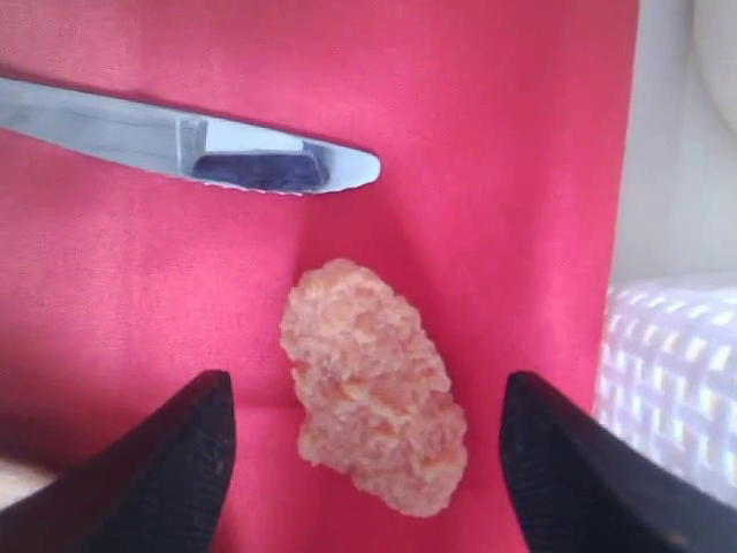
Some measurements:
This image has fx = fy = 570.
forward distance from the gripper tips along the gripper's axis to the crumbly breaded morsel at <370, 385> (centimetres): 1.5
